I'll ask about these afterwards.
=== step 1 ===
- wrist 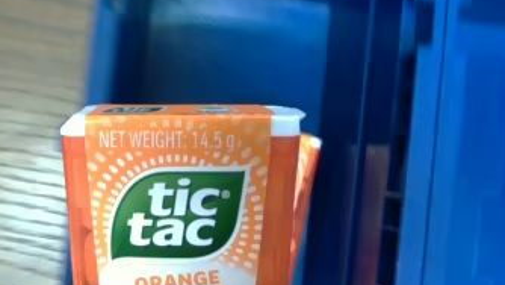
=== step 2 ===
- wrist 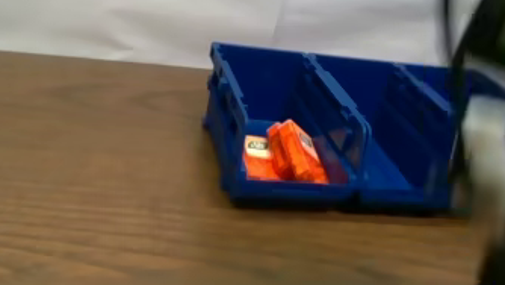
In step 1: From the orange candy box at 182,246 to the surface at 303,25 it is 17.0cm.
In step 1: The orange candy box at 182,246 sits 7.9cm from the camera.
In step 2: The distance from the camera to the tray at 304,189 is 39.1cm.
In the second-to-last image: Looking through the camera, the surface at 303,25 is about 23.0cm away.
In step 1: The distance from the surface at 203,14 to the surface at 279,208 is 16.0cm.
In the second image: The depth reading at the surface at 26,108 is 45.7cm.
